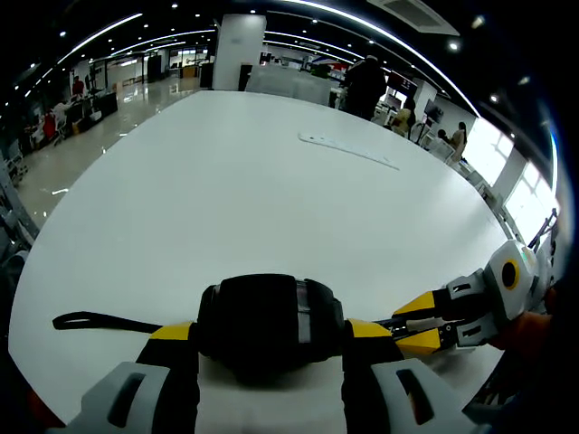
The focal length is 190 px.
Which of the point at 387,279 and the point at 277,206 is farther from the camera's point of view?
the point at 277,206

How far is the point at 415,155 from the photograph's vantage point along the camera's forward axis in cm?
56.8

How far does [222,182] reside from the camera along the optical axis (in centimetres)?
25.1

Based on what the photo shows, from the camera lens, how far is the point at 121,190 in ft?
0.696

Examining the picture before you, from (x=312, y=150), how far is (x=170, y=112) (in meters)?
0.464

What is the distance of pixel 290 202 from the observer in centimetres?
24.6

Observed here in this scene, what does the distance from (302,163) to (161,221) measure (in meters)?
0.241

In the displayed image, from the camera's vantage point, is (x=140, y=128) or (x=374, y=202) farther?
(x=140, y=128)

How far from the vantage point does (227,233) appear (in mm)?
198

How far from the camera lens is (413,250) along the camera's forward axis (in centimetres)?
23.0

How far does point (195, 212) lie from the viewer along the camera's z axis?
0.209m

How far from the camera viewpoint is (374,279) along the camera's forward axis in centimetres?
18.9

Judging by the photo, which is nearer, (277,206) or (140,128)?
(277,206)

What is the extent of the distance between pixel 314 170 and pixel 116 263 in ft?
1.029

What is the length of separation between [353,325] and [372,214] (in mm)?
208

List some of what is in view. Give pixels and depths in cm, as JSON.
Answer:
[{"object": "tape measure case", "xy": [267, 318], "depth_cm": 7.6}]

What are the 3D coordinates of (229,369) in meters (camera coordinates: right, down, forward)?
(-0.039, 0.109, 0.116)

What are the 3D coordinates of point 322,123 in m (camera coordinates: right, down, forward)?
(0.129, -0.323, 0.508)
